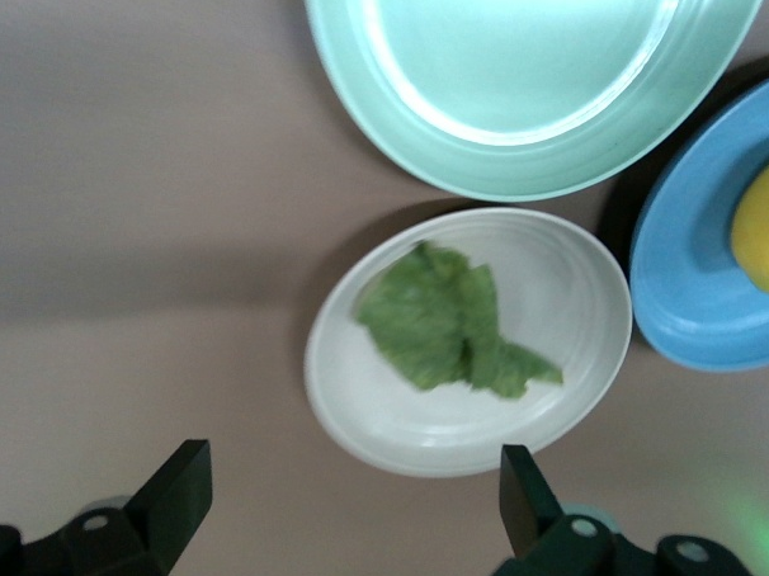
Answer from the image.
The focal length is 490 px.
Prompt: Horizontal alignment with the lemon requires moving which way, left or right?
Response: right

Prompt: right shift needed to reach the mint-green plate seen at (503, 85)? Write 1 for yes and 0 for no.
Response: 1

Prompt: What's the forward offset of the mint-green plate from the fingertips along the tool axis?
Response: 8.6 cm

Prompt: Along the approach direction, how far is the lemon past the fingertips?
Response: 11.5 cm

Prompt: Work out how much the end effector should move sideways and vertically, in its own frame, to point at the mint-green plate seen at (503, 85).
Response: 6.6 cm right, then 15.0 cm up

